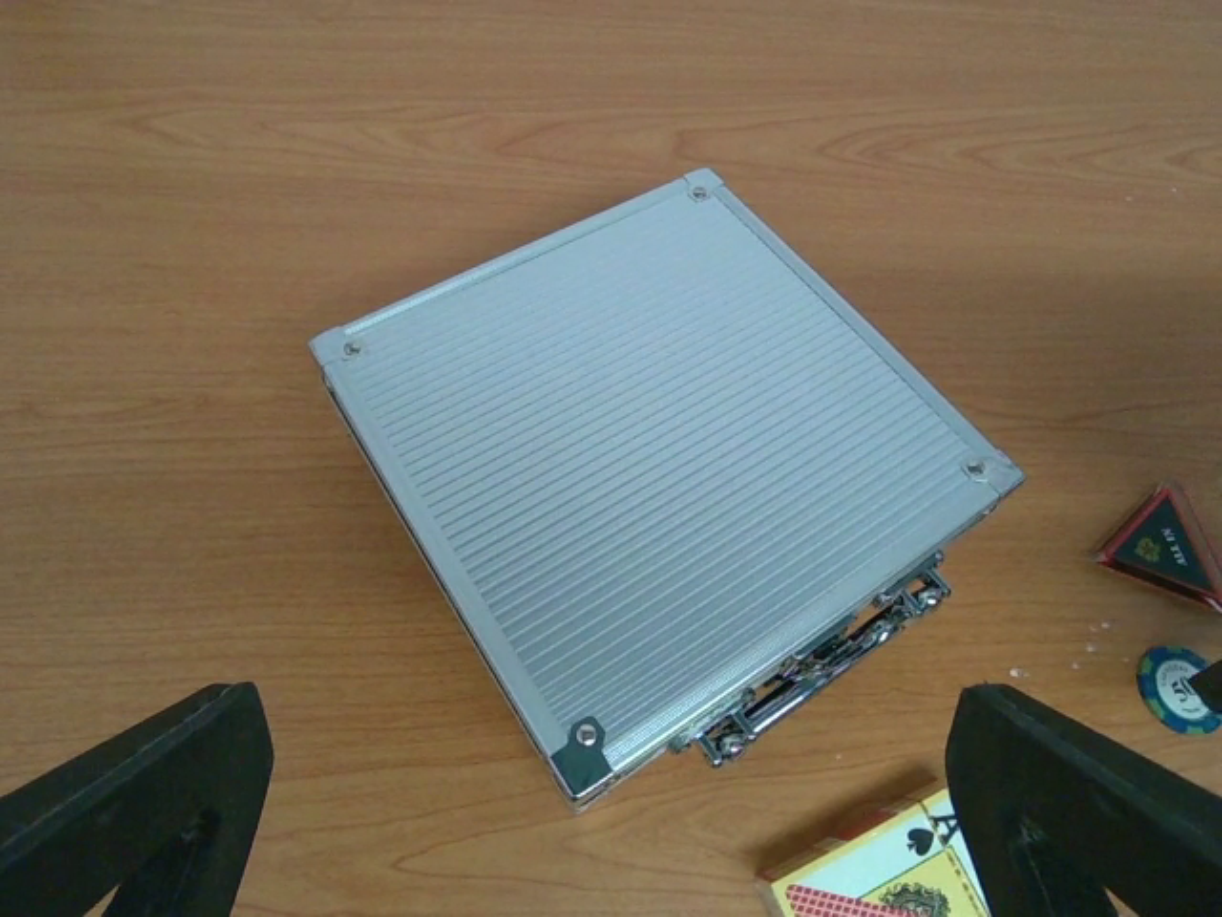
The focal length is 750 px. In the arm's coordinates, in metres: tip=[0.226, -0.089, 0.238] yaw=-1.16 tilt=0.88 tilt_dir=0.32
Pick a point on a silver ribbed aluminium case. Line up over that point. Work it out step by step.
Silver ribbed aluminium case: pixel (652, 453)
Spot straight below the gripper: (557, 776)
Offset right in the picture ~ 0.031 m
Offset up in the picture ~ 0.111 m
Picture right, in the arm's axes = (cos(yaw), sin(yaw)) = (cos(-1.16), sin(-1.16)) = (0.399, -0.917)
Picture up, in the arm's axes = (-sin(yaw), cos(yaw)) = (0.917, 0.399)
Move = offset right * picture right + offset up * picture up = 0.031 * (0.399, -0.917) + 0.111 * (0.917, 0.399) = (0.114, 0.016) m
Target = tip + move = (0.226, -0.089) + (0.114, 0.016) = (0.340, -0.073) m
Distance to move = sqrt(0.114**2 + 0.016**2) = 0.115 m
Lined up before the move (within 0.02 m)? 0.115 >= 0.02, so no
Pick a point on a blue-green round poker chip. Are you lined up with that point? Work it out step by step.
Blue-green round poker chip: pixel (1165, 669)
Spot straight below the gripper: (557, 776)
Offset right in the picture ~ 0.282 m
Offset up in the picture ~ 0.051 m
Picture right, in the arm's axes = (cos(yaw), sin(yaw)) = (cos(-1.16), sin(-1.16)) = (0.399, -0.917)
Picture up, in the arm's axes = (-sin(yaw), cos(yaw)) = (0.917, 0.399)
Move = offset right * picture right + offset up * picture up = 0.282 * (0.399, -0.917) + 0.051 * (0.917, 0.399) = (0.159, -0.238) m
Target = tip + move = (0.226, -0.089) + (0.159, -0.238) = (0.385, -0.327) m
Distance to move = sqrt(0.159**2 + (-0.238)**2) = 0.286 m
Lined up (within 0.02 m)? 0.286 >= 0.02, so no
